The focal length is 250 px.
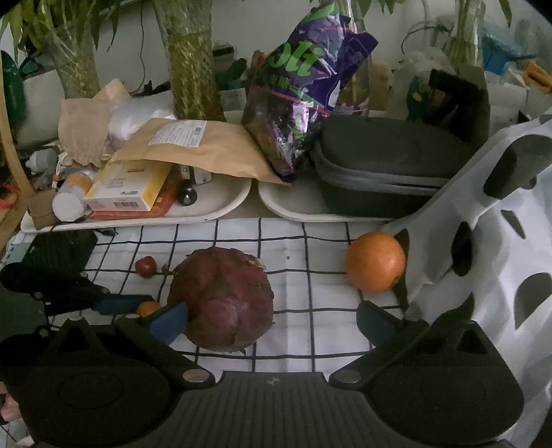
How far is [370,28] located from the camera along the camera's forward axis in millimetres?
553

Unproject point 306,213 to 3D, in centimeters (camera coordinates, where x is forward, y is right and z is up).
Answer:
(26.6, 3.5, 2.8)

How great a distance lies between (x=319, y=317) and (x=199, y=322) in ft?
0.329

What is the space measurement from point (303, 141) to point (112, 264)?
0.252 metres

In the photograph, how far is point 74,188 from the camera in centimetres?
27.0

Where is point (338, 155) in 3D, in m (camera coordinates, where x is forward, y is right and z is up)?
(0.223, 0.060, 0.077)

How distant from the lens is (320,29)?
200 millimetres

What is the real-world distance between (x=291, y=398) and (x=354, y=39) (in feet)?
1.032

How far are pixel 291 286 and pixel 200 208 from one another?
0.145 m

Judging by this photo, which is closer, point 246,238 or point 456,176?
point 456,176

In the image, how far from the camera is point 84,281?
173mm

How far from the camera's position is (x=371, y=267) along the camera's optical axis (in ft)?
0.626

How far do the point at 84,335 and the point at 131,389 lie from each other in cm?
3.3

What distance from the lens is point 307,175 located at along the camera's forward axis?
30.3cm

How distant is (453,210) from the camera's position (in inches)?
6.85

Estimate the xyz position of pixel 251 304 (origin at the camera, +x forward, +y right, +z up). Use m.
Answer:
(0.156, -0.013, -0.040)

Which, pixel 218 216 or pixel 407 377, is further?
pixel 218 216

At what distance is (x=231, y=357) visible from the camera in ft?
0.607

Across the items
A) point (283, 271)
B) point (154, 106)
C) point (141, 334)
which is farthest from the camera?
point (154, 106)

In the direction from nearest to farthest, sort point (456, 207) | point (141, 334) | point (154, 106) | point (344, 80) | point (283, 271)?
point (141, 334) < point (456, 207) < point (283, 271) < point (344, 80) < point (154, 106)

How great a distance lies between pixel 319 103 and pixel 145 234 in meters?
0.245

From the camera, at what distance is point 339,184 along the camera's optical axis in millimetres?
222
